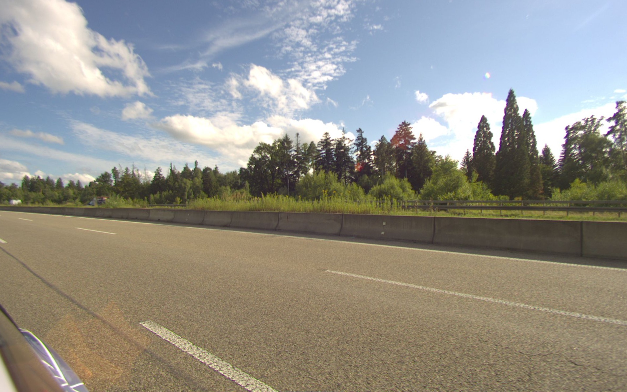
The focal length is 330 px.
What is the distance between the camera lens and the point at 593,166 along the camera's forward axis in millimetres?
78813

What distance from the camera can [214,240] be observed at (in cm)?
1168

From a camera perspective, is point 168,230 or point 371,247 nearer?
point 371,247

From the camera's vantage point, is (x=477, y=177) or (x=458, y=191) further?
(x=477, y=177)

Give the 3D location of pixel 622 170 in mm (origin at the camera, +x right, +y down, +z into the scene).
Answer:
(71577, -5421, 74251)

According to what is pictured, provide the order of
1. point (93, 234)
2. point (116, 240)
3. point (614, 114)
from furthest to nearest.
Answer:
1. point (614, 114)
2. point (93, 234)
3. point (116, 240)

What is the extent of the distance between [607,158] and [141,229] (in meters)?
97.3

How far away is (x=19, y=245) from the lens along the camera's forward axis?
1123 centimetres

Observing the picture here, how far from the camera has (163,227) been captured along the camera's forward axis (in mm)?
17957

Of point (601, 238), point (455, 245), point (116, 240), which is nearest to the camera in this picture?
point (601, 238)

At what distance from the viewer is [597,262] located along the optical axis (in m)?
6.97

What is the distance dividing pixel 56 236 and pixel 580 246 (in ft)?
61.1

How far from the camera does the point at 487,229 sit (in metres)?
9.09

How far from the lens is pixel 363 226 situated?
11723 mm

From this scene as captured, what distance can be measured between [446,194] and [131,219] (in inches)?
1279

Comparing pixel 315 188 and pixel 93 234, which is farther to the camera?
pixel 315 188

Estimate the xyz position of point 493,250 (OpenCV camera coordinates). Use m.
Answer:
(4.91, 1.42, 8.64)

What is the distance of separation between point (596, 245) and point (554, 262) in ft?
4.83

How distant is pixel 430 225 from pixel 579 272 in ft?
13.9

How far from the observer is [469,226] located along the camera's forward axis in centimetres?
938

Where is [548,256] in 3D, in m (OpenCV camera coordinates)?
(5.66, 1.41, 7.69)

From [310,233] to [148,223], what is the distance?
13.9 metres

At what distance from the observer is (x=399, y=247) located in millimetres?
9416
